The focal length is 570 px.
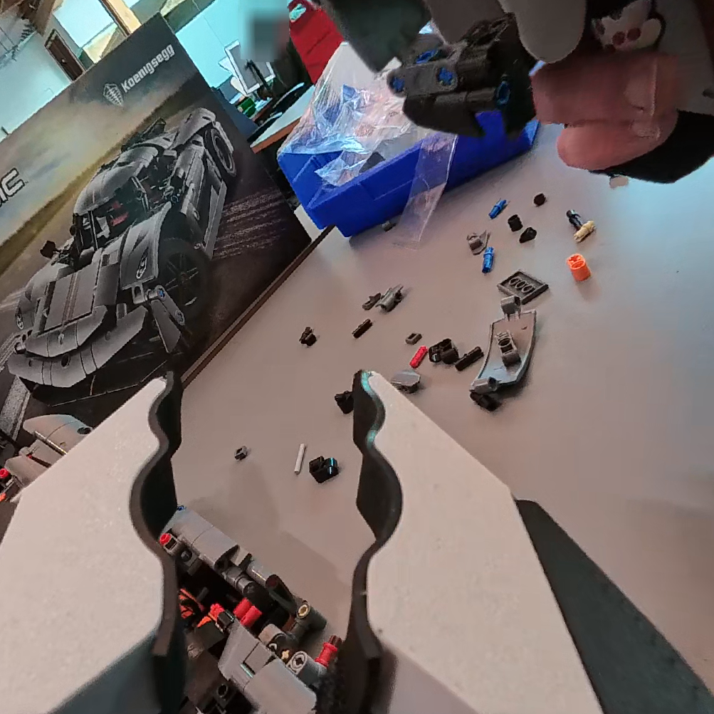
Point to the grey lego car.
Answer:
[250, 627]

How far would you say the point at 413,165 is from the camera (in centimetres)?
52.4

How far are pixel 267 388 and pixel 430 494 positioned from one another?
1.196 ft

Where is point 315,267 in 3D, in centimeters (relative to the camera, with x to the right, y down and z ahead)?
(-5.1, -8.6, 60.0)

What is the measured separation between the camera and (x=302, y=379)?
0.428m

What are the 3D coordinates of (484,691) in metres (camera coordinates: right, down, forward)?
(0.014, 0.038, 0.063)

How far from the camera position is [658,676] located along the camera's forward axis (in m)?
0.068

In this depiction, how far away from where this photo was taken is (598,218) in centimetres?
37.3

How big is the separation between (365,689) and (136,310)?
0.542 metres

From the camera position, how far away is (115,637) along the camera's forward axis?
6.2 centimetres

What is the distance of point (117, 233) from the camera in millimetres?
541

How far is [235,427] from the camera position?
0.426 meters

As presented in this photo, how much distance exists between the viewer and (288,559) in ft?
0.908

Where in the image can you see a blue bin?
(361, 191)
